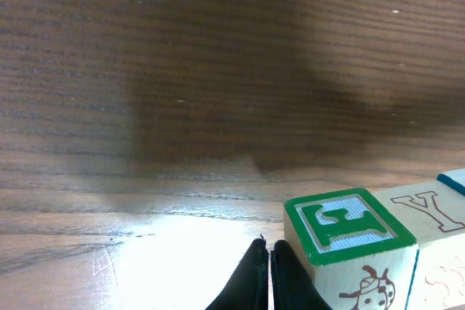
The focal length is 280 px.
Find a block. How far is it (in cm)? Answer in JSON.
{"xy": [354, 246], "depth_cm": 7.5}
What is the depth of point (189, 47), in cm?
11.6
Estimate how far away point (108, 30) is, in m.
0.107
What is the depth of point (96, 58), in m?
0.108
